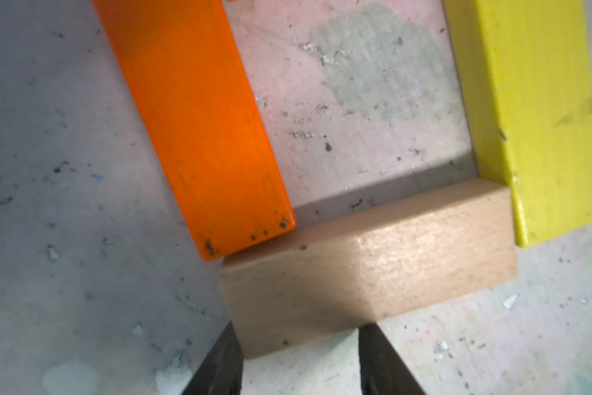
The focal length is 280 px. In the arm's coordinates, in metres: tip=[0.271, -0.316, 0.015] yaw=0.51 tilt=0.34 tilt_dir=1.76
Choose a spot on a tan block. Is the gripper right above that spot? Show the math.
Tan block: at (368, 274)
Going straight down, the gripper lands at: (300, 322)
Error right in the picture ≈ 0.019 m
Error up in the picture ≈ 0.023 m
Picture right, in the arm's axes = (cos(yaw), sin(yaw)) = (cos(0.51), sin(0.51)) = (0.873, 0.488)
Picture up, in the arm's axes = (-sin(yaw), cos(yaw)) = (-0.488, 0.873)
Move = error right * picture right + error up * picture up = 0.019 * (0.873, 0.488) + 0.023 * (-0.488, 0.873) = (0.005, 0.029) m
New position = tip + move = (0.271, -0.316) + (0.005, 0.029) = (0.276, -0.287) m
Length of the move = sqrt(0.005^2 + 0.029^2) = 0.029 m
Lined up (within 0.02 m)? 0.029 >= 0.02, so no
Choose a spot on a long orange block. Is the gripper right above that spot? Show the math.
Long orange block: at (180, 81)
Going straight down, the gripper lands at: (300, 322)
Error right in the picture ≈ -0.031 m
Error up in the picture ≈ 0.074 m
Picture right, in the arm's axes = (cos(yaw), sin(yaw)) = (cos(0.51), sin(0.51)) = (0.873, 0.488)
Picture up, in the arm's axes = (-sin(yaw), cos(yaw)) = (-0.488, 0.873)
Move = error right * picture right + error up * picture up = -0.031 * (0.873, 0.488) + 0.074 * (-0.488, 0.873) = (-0.063, 0.049) m
New position = tip + move = (0.271, -0.316) + (-0.063, 0.049) = (0.208, -0.267) m
Length of the move = sqrt((-0.063)^2 + 0.049^2) = 0.080 m
Lined up (within 0.02 m)? 0.080 >= 0.02, so no
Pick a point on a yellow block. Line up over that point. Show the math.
Yellow block: at (520, 74)
Going straight down, the gripper lands at: (300, 322)
Error right in the picture ≈ 0.060 m
Error up in the picture ≈ 0.076 m
Picture right, in the arm's axes = (cos(yaw), sin(yaw)) = (cos(0.51), sin(0.51)) = (0.873, 0.488)
Picture up, in the arm's axes = (-sin(yaw), cos(yaw)) = (-0.488, 0.873)
Move = error right * picture right + error up * picture up = 0.060 * (0.873, 0.488) + 0.076 * (-0.488, 0.873) = (0.015, 0.096) m
New position = tip + move = (0.271, -0.316) + (0.015, 0.096) = (0.286, -0.220) m
Length of the move = sqrt(0.015^2 + 0.096^2) = 0.097 m
Already lined up (within 0.02 m)? 0.097 >= 0.02, so no
